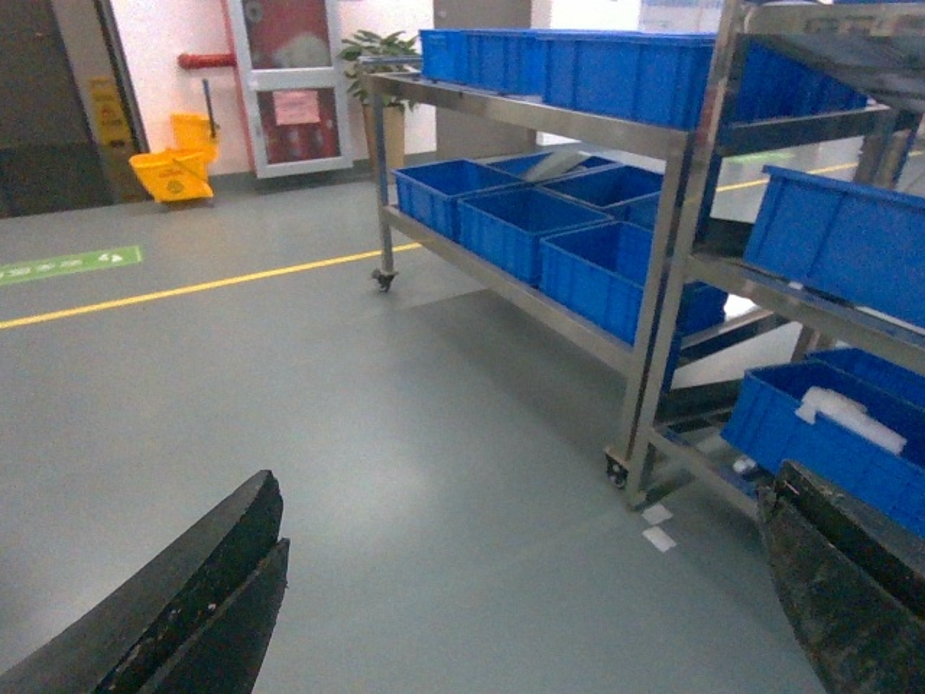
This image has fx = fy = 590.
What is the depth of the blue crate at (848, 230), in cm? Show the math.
True span ≈ 17.1 cm
Edges: (833, 294), (859, 186)
Apparent span = √((859 − 833)² + (294 − 186)²) = 111 px
Depth = focal length × true span / apparent span = 590 × 17.1 / 111 = 90.9 cm
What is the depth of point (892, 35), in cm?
74.3
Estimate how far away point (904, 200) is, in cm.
82.7
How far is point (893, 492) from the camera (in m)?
1.025
